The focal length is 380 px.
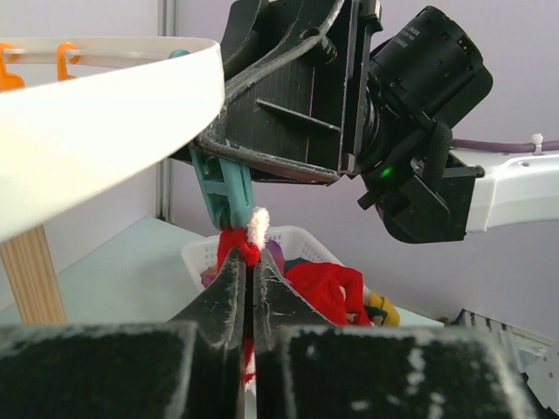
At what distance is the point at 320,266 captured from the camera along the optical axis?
0.65 metres

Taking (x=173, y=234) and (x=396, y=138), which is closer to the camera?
(x=396, y=138)

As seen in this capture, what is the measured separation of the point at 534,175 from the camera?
28.9cm

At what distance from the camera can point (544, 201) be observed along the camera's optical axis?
0.30m

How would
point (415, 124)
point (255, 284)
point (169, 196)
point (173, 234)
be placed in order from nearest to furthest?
point (255, 284) < point (415, 124) < point (173, 234) < point (169, 196)

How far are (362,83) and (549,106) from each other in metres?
0.58

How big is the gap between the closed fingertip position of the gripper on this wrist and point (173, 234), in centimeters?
75.3

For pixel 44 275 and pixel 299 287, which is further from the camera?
pixel 299 287

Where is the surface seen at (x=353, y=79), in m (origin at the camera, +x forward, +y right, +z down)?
(0.195, 0.037, -0.066)

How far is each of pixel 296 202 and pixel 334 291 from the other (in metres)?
0.31

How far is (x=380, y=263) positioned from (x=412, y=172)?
0.59 meters

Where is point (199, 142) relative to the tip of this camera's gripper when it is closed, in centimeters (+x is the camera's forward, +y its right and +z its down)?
(-1.9, -1.7, -4.2)

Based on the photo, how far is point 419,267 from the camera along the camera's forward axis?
80.0 cm

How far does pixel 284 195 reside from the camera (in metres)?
0.84

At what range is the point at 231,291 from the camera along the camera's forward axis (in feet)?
0.32

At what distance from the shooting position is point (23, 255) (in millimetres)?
393

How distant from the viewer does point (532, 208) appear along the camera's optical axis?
300 mm

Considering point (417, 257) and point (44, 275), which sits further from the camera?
point (417, 257)

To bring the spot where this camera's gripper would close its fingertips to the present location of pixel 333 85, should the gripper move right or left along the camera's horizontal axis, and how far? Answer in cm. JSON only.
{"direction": "right", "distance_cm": 3.7}

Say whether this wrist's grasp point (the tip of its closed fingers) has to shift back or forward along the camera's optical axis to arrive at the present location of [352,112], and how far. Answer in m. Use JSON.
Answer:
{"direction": "forward", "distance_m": 0.045}

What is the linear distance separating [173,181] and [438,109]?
758 mm

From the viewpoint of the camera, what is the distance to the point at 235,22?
7.96 inches

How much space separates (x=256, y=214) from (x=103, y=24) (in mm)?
631

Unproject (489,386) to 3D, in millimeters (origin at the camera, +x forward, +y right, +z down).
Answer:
(32, 17, 15)

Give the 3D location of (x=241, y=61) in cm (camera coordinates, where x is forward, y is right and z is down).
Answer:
(18.2, -1.9, -7.2)

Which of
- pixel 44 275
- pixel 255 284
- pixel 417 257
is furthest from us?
pixel 417 257

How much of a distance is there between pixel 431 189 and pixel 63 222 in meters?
0.63
